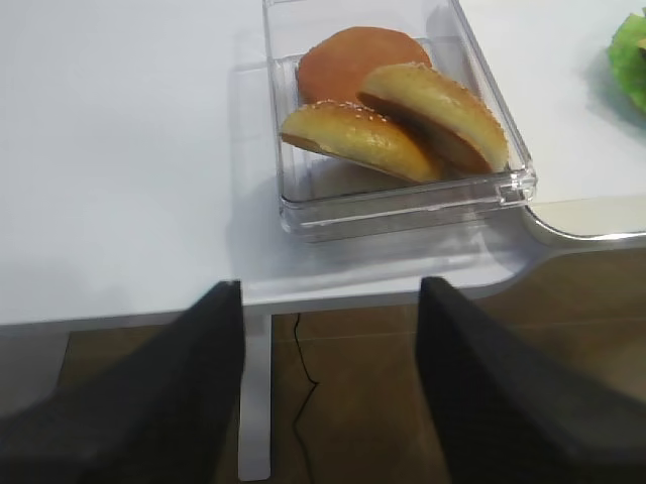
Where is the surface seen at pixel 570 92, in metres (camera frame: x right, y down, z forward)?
(0.176, -0.091, 0.357)

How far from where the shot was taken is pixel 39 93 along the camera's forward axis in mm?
412

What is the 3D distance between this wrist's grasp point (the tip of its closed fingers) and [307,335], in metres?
1.005

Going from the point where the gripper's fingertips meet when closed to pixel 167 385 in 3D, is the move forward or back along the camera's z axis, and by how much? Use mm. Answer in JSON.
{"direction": "back", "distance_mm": 50}

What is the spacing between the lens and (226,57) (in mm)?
417

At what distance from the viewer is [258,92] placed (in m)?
0.390

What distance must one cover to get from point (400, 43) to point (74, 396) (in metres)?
0.348

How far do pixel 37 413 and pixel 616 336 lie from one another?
1218 mm

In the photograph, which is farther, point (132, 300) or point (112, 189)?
point (112, 189)

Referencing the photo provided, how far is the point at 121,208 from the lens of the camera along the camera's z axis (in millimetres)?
337

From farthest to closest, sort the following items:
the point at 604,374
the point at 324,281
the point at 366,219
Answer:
the point at 604,374 → the point at 324,281 → the point at 366,219

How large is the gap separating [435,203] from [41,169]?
28.5 cm

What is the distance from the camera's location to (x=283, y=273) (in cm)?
29.7

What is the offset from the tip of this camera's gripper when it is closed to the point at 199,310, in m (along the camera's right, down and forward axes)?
(-0.026, -0.010, -0.022)

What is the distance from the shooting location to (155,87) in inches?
15.90

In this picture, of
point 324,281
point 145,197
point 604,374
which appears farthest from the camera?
point 604,374

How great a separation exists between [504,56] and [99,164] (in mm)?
314

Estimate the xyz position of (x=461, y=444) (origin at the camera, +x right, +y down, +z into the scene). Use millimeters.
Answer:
(25, 40, 89)

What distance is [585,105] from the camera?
34.9cm

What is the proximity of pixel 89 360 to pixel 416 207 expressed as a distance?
3.527 ft

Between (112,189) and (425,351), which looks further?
(112,189)

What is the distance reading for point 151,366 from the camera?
0.078 metres

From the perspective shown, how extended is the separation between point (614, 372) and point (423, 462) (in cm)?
43.9

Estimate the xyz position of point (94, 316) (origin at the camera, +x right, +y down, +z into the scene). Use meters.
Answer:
(-0.135, 0.057, 0.292)

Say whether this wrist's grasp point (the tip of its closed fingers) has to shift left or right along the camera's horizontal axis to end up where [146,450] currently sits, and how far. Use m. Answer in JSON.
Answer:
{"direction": "left", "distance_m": 0.023}

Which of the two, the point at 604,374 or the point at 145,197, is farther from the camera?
the point at 604,374

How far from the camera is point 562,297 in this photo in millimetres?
1121
